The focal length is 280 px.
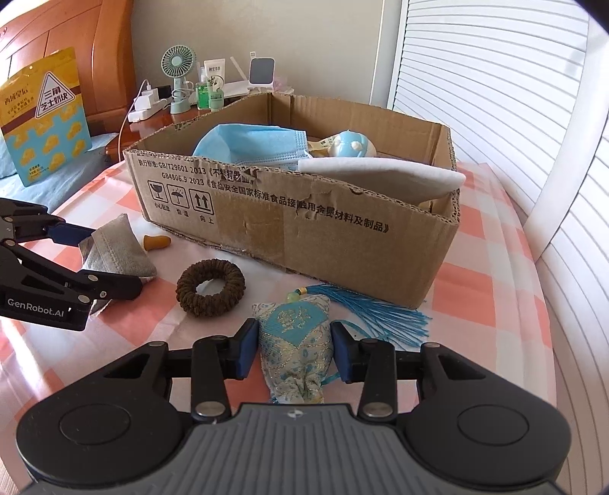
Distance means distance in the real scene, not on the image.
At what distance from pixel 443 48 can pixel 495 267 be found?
579 millimetres

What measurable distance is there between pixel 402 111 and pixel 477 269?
740 mm

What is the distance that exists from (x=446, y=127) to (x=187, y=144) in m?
0.29

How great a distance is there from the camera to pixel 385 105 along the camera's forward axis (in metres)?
0.85

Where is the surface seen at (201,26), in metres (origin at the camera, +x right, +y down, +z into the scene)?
(-0.306, -0.775, 0.655)

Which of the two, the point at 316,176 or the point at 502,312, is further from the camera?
the point at 502,312

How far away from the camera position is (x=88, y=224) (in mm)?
250

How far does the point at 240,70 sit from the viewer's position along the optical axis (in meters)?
0.76

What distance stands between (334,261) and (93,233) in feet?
0.63

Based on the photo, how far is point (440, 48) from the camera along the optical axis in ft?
1.52

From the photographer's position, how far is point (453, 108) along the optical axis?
474 mm

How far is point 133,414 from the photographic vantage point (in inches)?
1.93

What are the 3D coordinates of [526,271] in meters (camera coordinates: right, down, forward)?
(0.230, 0.009, 0.211)

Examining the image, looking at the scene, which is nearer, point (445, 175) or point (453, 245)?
point (445, 175)

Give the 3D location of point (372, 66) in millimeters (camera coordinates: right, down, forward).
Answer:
(268, -666, 773)

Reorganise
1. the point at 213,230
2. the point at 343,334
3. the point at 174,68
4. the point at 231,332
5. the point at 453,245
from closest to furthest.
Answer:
the point at 343,334 → the point at 231,332 → the point at 213,230 → the point at 453,245 → the point at 174,68

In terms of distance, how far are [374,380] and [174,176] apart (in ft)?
0.61

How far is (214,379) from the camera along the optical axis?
69 mm

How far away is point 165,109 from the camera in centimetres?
73.1

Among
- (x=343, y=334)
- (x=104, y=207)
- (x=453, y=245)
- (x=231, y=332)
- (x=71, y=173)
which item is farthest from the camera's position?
(x=71, y=173)

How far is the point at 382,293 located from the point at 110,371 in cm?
15.8

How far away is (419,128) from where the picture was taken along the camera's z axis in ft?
1.00

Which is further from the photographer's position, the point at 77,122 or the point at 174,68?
the point at 174,68
